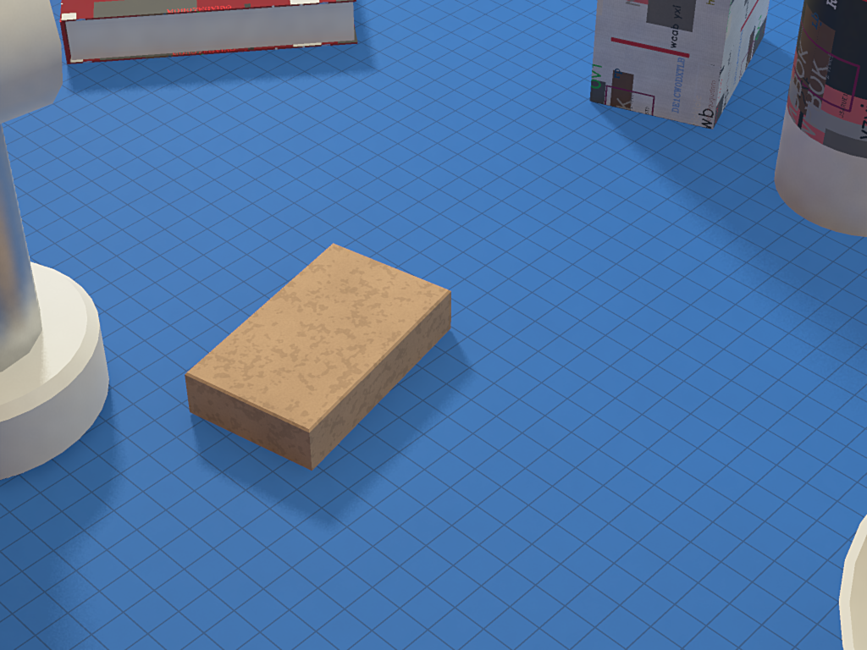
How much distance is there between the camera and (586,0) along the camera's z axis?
848 millimetres

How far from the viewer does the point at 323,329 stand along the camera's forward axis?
61.1 cm

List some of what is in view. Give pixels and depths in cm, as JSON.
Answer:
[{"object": "box", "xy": [319, 355], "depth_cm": 60.0}]

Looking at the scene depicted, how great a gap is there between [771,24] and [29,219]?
39.2 centimetres

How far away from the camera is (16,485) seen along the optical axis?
1.894 feet

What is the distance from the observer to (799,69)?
67.4 centimetres

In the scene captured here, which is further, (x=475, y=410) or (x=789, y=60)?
(x=789, y=60)

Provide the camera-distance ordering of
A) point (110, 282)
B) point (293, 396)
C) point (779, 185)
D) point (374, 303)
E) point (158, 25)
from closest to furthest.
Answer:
point (293, 396) < point (374, 303) < point (110, 282) < point (779, 185) < point (158, 25)

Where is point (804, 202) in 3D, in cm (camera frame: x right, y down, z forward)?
(16.2, -5.3, 69.7)

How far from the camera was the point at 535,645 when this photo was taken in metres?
0.52

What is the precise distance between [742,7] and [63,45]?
34.0cm

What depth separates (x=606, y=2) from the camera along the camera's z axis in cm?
73.5

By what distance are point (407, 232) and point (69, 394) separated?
0.18 meters

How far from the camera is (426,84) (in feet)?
2.57

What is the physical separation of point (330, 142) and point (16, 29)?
10.37 inches

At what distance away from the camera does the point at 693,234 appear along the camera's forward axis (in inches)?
27.23

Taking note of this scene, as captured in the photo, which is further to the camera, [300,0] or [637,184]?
[300,0]

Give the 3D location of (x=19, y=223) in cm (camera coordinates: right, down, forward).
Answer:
(-14.4, -3.6, 55.6)
